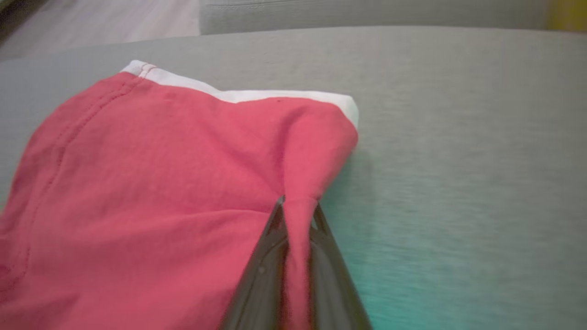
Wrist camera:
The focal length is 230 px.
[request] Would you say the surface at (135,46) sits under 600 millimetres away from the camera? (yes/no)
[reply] yes
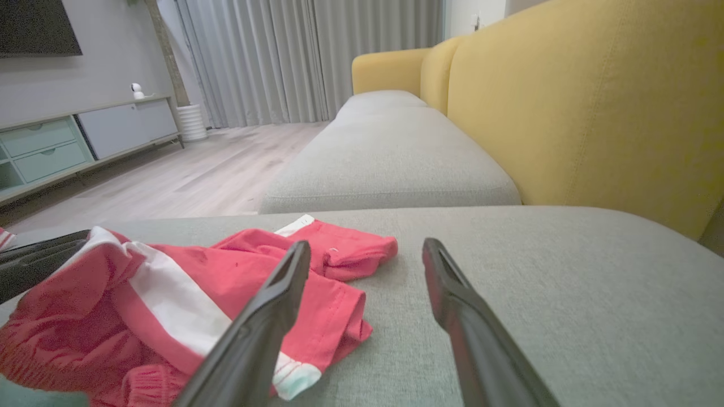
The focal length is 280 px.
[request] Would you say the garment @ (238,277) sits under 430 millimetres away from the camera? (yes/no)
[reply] yes
